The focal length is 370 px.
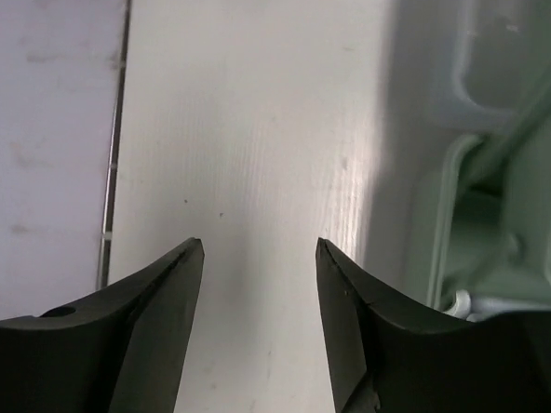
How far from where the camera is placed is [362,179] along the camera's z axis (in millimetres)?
324

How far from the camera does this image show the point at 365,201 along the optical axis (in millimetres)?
324

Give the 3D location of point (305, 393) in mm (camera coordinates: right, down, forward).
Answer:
(27, 169, 327)

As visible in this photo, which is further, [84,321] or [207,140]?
[207,140]

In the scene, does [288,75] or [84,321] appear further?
[288,75]

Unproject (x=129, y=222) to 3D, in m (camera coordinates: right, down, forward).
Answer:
(-0.134, 0.015, 0.335)

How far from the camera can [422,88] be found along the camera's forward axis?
32.1 centimetres

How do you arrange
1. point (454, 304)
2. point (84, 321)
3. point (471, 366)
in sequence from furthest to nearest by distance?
1. point (454, 304)
2. point (84, 321)
3. point (471, 366)

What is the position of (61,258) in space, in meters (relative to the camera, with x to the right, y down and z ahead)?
(-0.199, 0.048, 0.335)

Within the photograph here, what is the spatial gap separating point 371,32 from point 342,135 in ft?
0.316

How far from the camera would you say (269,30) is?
1.078 ft

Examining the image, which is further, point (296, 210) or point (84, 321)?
point (296, 210)

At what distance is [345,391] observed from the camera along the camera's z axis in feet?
0.306

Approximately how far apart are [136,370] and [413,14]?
1.161 ft

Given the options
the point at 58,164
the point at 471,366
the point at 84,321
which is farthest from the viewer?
the point at 58,164

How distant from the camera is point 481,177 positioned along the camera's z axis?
21.5 cm

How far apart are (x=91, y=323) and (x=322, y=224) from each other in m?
0.271

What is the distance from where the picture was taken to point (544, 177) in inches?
6.91

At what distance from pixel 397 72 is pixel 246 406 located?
332 mm

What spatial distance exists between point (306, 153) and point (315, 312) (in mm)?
142

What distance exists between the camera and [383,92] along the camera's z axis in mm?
323

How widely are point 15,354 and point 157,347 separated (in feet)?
0.168

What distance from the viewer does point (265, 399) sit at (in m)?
0.329
